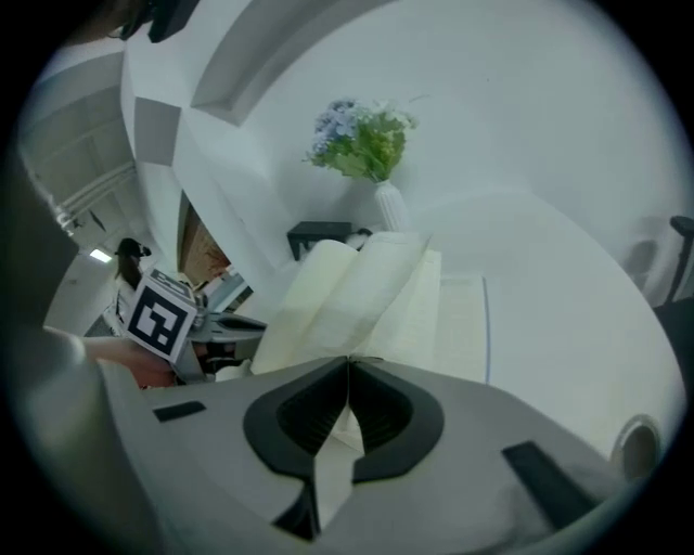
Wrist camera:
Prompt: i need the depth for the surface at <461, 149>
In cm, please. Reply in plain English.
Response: Somewhere near 27.9 centimetres.

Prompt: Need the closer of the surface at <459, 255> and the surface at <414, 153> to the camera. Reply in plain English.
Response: The surface at <459, 255> is closest.

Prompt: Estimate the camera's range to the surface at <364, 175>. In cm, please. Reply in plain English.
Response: It's roughly 29.5 centimetres from the lens.

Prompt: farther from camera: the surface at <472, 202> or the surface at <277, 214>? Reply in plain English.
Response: That would be the surface at <277, 214>.

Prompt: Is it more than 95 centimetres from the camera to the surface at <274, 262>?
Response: no

